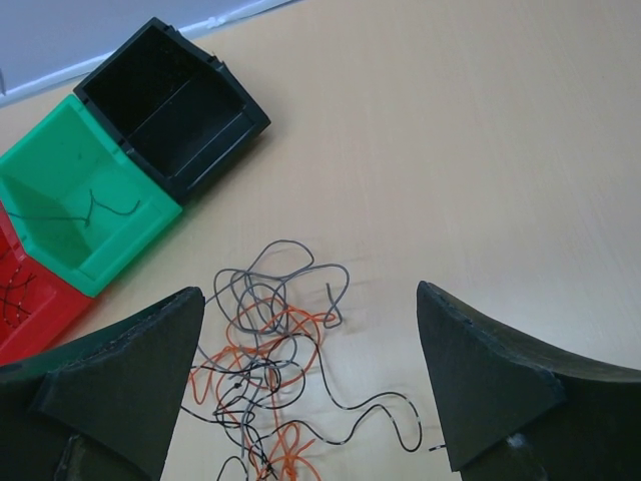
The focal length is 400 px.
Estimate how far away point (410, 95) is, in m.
0.38
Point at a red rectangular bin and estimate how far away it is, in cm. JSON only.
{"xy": [34, 331], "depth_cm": 35.7}
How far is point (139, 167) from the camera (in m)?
0.35
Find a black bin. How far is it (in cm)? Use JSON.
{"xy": [167, 100], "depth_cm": 47.0}
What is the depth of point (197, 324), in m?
0.14
